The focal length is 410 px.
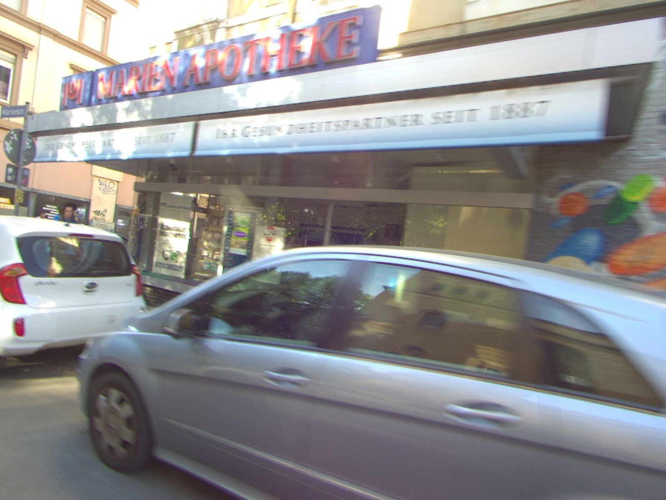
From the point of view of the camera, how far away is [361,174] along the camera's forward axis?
7539 millimetres

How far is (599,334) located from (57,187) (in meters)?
23.3

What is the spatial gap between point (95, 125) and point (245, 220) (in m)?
2.77

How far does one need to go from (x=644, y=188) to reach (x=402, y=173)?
349 cm

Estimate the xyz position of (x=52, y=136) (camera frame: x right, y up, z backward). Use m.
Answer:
(-5.37, 2.10, -7.97)

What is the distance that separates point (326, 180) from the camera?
28.2 ft

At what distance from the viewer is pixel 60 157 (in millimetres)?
7305

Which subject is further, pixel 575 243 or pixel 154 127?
pixel 154 127

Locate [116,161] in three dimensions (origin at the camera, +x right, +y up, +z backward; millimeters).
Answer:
(-3322, 1308, -6367)

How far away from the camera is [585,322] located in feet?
5.16

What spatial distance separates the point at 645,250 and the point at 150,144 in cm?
626

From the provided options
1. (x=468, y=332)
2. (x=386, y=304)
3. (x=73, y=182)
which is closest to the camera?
(x=386, y=304)

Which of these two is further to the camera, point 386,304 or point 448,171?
point 448,171

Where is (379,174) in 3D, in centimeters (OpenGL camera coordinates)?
(83, 129, -738)

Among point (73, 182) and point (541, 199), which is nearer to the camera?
point (541, 199)

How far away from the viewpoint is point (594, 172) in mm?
4427

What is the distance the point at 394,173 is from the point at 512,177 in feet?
8.50

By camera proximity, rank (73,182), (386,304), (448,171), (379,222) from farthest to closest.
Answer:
(73,182), (379,222), (448,171), (386,304)

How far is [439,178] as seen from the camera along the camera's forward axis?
238 inches

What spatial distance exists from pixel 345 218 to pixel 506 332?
9722mm

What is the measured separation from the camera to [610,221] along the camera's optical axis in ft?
14.2

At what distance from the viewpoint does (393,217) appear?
11081mm

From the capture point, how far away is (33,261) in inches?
155
